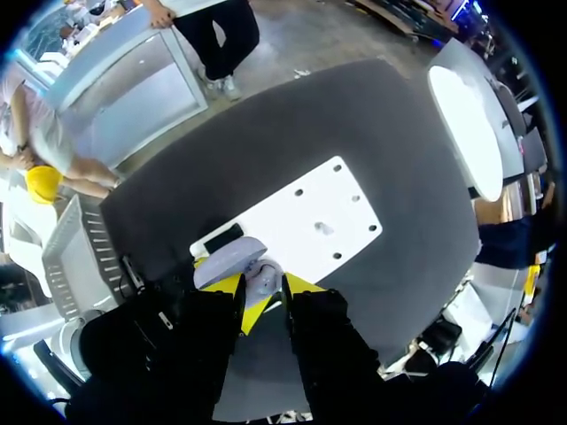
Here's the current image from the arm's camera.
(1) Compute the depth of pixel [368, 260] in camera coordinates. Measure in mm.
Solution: ~290 mm
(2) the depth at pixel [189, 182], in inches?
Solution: ~11.7 in
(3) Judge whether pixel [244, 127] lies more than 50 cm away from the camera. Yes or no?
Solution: no
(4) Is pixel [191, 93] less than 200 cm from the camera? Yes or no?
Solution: yes
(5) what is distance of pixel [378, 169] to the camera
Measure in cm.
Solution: ~30.7 cm
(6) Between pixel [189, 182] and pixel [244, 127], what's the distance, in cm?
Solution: ~13.5 cm
